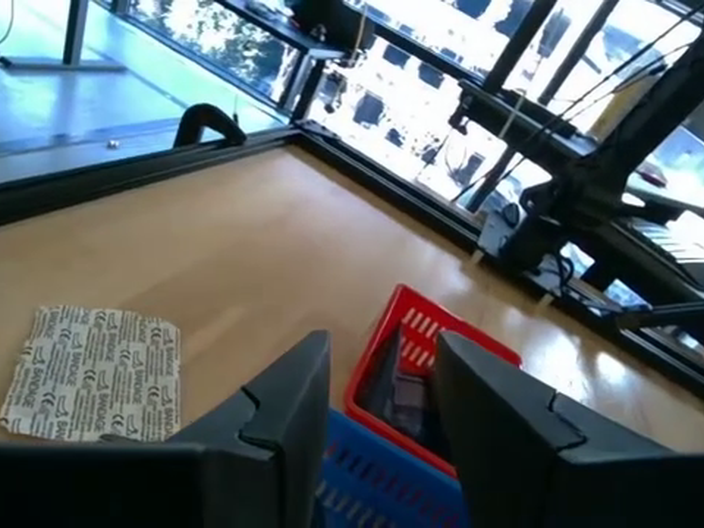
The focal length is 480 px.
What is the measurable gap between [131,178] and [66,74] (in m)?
2.73

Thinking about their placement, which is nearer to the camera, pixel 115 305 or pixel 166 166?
pixel 115 305

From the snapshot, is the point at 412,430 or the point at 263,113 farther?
the point at 263,113

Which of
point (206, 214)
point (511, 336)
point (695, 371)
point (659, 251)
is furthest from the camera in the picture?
point (659, 251)

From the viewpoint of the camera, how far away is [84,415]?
0.769 feet

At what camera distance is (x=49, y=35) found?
2.79 metres

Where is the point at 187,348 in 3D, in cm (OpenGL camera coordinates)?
(-10.7, -5.4, -30.2)

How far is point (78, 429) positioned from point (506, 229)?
63.8cm

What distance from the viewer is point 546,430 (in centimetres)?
6.3

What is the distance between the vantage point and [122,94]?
267.9cm

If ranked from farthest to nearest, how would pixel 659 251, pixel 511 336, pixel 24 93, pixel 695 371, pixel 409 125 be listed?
pixel 409 125, pixel 24 93, pixel 659 251, pixel 695 371, pixel 511 336

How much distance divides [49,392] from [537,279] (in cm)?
57.4

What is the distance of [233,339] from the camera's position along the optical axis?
12.89 inches

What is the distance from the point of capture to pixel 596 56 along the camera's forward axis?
107.54 inches

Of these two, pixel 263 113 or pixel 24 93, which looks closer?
pixel 24 93

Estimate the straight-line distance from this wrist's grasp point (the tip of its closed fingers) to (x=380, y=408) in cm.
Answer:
19.0

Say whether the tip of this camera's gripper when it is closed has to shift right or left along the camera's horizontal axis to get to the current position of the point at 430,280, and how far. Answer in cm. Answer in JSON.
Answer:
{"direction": "right", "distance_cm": 8.1}

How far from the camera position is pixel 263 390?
0.241 ft

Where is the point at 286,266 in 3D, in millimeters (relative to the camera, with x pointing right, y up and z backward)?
(-60, -2, -431)

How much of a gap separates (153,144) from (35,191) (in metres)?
2.27

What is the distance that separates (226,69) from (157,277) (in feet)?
11.44

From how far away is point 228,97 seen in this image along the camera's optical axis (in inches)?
130.41

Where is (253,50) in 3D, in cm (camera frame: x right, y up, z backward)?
(-69.6, 149.3, -330.2)

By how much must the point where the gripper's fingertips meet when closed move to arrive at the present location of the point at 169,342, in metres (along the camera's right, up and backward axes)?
(-0.122, -0.030, -0.186)

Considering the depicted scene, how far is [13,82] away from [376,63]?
2.09 metres

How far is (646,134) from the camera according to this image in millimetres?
548

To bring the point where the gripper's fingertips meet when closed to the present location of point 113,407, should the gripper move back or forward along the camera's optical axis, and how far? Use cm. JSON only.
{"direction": "forward", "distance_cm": 13.7}
